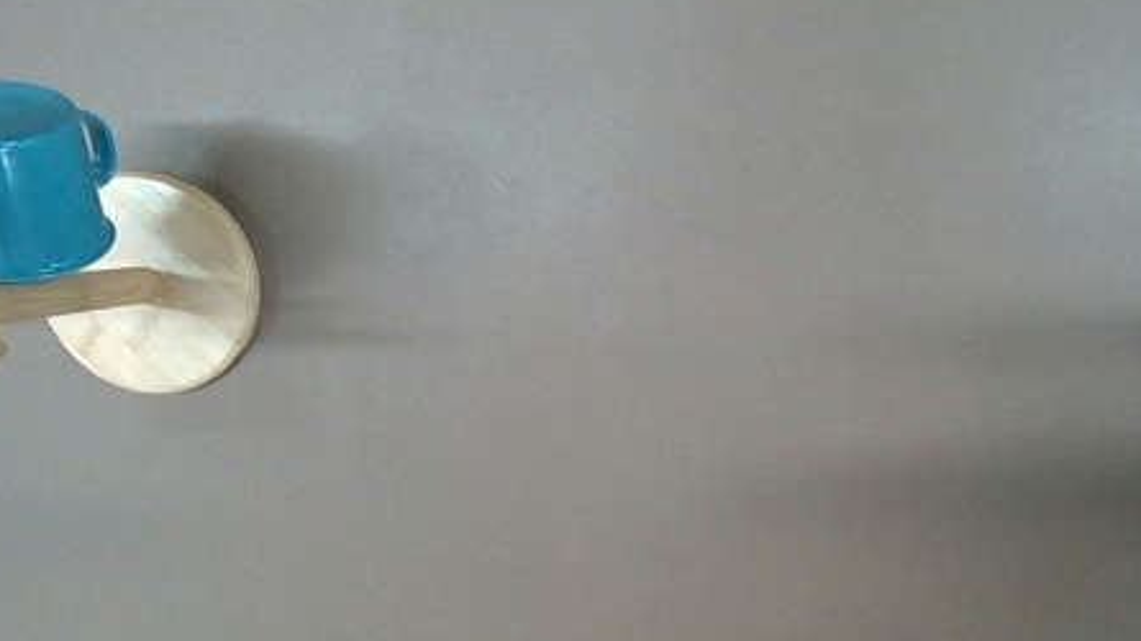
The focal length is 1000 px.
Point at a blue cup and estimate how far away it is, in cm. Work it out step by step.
Pixel: (16, 162)
Edges: (14, 83), (14, 280)
Size in pixels = 280 - 83 = 197 px
Physical size ≈ 9.0 cm
Distance = focal length * physical size / size in pixels = 1000 * 9.0 / 197 = 45.7 cm
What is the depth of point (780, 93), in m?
0.567
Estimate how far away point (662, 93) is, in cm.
56.9
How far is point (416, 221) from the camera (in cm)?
58.6
